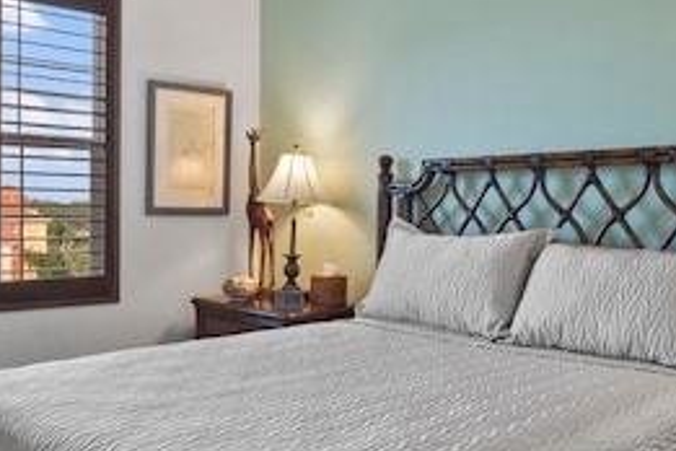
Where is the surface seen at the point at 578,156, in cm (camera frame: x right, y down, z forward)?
(91, -27, 298)

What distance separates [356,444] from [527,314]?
1.25m

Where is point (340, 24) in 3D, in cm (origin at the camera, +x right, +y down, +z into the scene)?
(-1, -108, 391)

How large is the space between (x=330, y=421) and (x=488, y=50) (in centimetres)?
211

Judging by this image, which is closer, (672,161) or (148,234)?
(672,161)

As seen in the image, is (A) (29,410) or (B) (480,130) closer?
(A) (29,410)

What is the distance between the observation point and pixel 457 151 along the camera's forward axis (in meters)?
3.43

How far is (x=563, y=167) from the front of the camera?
3.06 m

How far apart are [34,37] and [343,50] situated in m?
1.59

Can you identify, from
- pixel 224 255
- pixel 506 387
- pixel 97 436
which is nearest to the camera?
pixel 97 436

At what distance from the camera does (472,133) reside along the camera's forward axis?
133 inches

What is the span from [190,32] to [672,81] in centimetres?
241

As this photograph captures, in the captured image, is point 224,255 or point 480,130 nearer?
point 480,130

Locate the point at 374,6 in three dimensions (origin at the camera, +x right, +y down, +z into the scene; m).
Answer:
(0.16, -1.12, 3.75)

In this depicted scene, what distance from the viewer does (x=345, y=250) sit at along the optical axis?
3961 millimetres

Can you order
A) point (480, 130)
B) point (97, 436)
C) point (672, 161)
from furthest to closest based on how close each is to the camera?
point (480, 130), point (672, 161), point (97, 436)

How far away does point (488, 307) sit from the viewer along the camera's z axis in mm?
2762

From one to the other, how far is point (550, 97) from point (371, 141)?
3.15ft

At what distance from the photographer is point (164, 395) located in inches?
74.7

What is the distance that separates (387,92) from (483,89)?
0.55 metres

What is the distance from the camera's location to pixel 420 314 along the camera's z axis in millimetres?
2943

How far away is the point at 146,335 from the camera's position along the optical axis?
386 centimetres

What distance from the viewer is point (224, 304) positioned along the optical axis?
12.2ft
